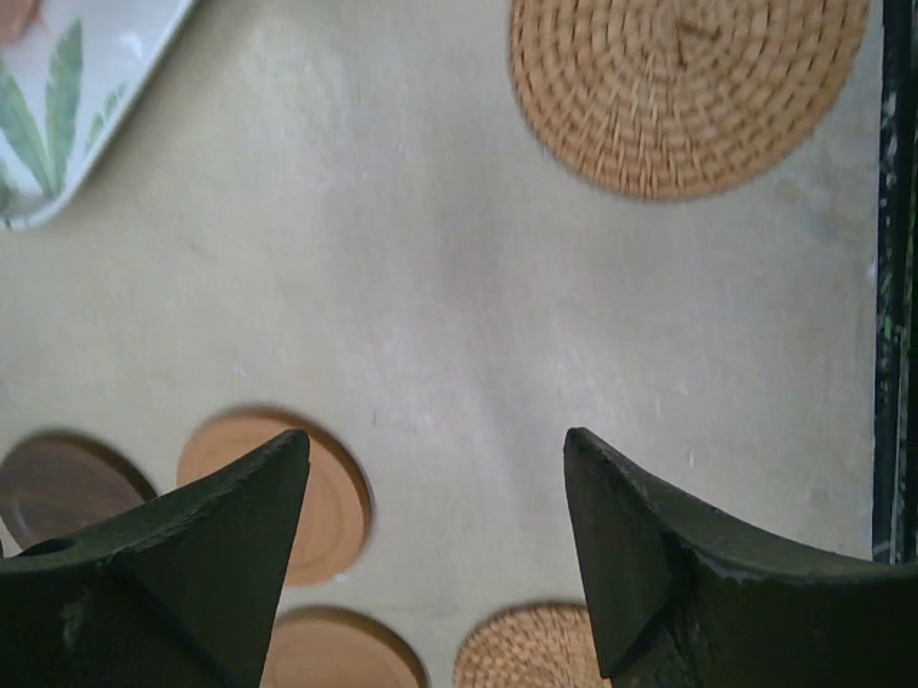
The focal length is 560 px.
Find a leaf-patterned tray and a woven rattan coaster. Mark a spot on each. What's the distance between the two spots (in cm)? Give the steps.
Leaf-patterned tray: pixel (72, 79), depth ≈ 19.8 cm
Woven rattan coaster: pixel (664, 99), depth ≈ 16.9 cm
Difference in the image plane ≈ 20.3 cm
Depth difference = 19.8 - 16.9 = 2.9 cm
Straight-line distance = √(difference in the image plane² + depth difference²) = √(20.3² + 2.9²) = 20.5 cm
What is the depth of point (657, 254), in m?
0.189
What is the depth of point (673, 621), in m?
0.074
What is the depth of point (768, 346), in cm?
19.4
